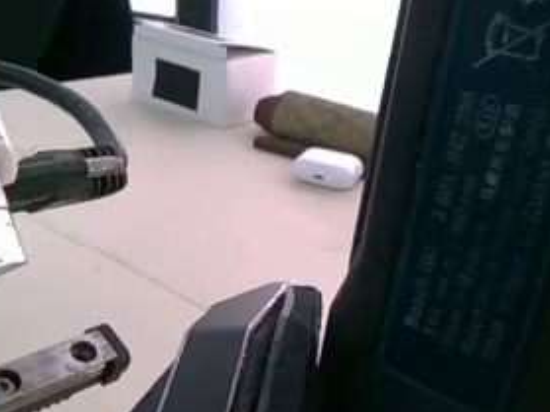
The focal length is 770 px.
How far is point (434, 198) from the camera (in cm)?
6.8
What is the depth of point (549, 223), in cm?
6.5
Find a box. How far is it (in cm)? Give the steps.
Position in the image: (209, 79)
Opposite edges: (189, 114), (211, 36)
Size in pixels = sqrt((211 - 189)^2 + (114 - 36)^2) = 81 px
Physical size ≈ 7.6 cm
Distance from the camera = focal length * physical size / size in pixels = 770 * 7.6 / 81 = 72.2 cm
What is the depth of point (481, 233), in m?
0.067
